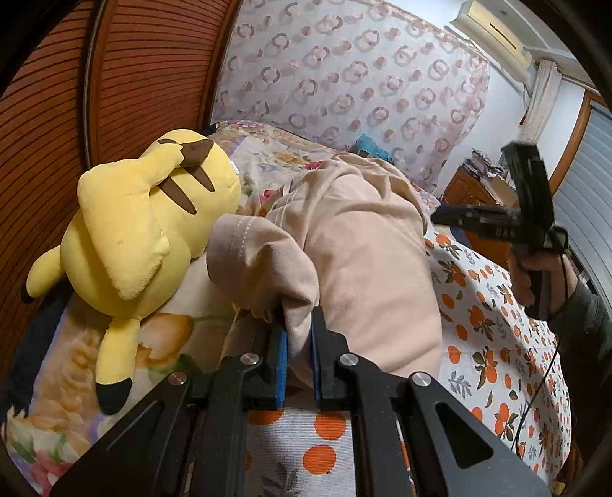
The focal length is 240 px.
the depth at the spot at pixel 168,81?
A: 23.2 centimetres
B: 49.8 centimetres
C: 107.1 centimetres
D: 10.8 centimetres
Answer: B
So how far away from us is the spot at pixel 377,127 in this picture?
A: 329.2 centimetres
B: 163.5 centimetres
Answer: B
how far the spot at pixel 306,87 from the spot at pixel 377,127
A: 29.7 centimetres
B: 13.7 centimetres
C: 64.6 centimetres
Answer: C
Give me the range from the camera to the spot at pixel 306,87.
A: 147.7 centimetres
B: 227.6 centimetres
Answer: A
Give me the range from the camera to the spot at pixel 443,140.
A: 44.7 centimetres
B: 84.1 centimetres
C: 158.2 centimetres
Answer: C
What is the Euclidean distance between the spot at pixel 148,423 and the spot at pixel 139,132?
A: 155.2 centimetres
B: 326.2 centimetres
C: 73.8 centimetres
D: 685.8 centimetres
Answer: C
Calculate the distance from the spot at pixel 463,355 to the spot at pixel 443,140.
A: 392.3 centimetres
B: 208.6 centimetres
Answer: B
